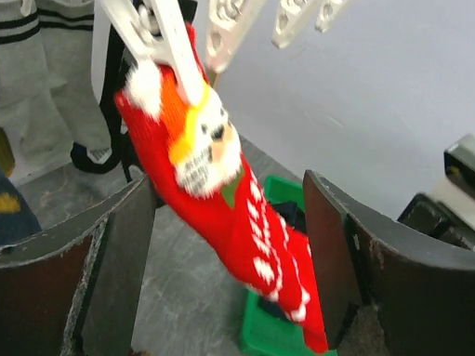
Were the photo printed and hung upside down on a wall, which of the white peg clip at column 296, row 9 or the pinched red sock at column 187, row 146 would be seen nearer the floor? The white peg clip
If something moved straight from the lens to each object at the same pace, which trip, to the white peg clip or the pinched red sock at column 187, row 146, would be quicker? The pinched red sock
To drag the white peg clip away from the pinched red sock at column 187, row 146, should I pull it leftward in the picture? No
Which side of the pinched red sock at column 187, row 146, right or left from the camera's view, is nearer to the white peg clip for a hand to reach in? Right
